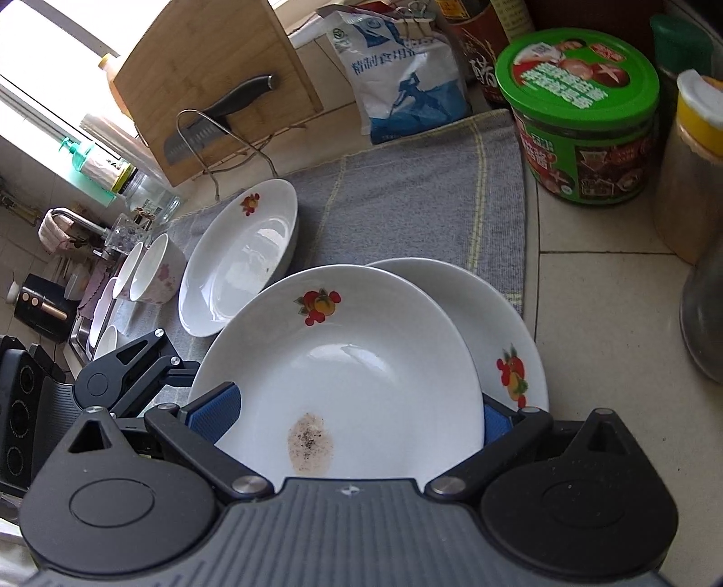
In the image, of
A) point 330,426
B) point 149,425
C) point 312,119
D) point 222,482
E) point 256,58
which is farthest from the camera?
point 312,119

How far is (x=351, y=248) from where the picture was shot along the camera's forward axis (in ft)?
0.882

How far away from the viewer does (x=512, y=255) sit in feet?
0.607

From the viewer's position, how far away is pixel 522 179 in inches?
7.86

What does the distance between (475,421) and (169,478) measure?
3.68 inches

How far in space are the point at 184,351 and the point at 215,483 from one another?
0.339 meters

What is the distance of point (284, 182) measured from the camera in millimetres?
318

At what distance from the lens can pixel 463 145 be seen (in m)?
0.245

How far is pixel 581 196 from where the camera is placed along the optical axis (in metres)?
0.162

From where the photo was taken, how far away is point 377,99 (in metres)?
0.268

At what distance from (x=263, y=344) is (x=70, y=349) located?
122.4 cm

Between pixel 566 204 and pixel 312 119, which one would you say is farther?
pixel 312 119

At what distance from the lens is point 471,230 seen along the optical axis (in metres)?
0.210

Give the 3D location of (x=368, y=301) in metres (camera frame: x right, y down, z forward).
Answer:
(0.010, -0.001, 0.162)

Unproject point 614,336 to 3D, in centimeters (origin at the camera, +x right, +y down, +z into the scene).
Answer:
(13.7, 1.7, 13.4)

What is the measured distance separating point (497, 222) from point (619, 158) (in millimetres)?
93

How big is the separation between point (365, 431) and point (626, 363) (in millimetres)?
138

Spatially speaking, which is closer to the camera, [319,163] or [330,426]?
[330,426]

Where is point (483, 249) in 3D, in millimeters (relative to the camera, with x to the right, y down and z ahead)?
(84, -34, 198)

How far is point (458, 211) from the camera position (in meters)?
0.223

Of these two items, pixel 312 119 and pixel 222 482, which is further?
pixel 312 119

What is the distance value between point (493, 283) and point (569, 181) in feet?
0.262

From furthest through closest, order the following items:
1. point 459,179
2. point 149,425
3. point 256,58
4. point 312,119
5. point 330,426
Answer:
point 312,119 → point 256,58 → point 459,179 → point 330,426 → point 149,425
